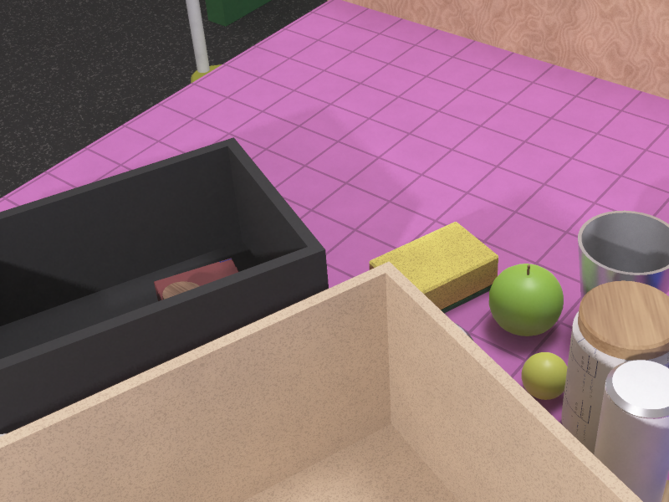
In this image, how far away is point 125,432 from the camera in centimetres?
67.8

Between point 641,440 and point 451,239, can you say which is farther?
point 451,239

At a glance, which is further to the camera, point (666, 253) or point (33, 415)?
point (666, 253)

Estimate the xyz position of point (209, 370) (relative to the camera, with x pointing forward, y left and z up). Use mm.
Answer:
(690, 86, -82)

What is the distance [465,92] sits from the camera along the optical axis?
124.6 centimetres

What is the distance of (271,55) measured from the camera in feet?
4.426

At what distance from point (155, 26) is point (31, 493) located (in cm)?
297.9

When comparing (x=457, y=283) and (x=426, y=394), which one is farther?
(x=457, y=283)

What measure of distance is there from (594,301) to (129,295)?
0.458m

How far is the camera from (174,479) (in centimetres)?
73.1

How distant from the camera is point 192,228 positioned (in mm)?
1003

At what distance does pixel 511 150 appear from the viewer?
114.3cm

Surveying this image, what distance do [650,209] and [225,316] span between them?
48.1 cm

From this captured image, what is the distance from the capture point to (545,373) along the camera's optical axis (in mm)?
829

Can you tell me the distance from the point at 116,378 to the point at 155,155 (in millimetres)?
429

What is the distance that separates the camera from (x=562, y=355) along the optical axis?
89.3cm

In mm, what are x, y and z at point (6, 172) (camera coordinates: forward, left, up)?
(2820, 920, 219)
